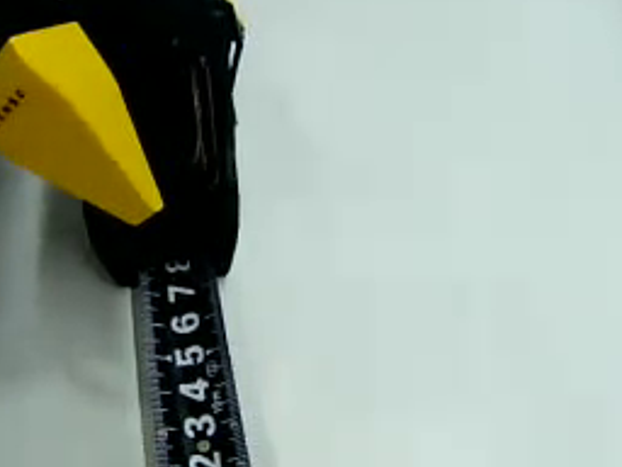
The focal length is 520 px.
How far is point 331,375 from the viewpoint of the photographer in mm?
146

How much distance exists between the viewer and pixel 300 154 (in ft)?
0.636

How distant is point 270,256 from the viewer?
16.7cm

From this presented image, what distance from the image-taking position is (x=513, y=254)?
0.580 ft

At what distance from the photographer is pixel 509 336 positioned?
0.520 ft

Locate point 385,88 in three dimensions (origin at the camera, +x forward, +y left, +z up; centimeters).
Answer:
(22.1, -3.4, 6.3)

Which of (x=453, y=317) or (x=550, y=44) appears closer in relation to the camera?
(x=453, y=317)

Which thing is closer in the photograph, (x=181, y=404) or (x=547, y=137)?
(x=181, y=404)

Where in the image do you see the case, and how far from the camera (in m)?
[173,152], 0.123 m

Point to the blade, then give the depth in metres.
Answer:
(190, 385), 0.125 metres

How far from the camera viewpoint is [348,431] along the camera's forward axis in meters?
0.137

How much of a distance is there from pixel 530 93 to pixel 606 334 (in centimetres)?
12.3

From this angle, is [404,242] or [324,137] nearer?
[404,242]

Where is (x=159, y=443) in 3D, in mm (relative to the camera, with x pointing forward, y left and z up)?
(116, 36, -52)

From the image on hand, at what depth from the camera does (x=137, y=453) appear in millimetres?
127

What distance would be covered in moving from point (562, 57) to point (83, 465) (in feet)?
0.969

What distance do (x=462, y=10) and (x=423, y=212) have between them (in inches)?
6.14

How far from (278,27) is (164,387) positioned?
0.186m

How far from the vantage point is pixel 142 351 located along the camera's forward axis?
0.432 feet
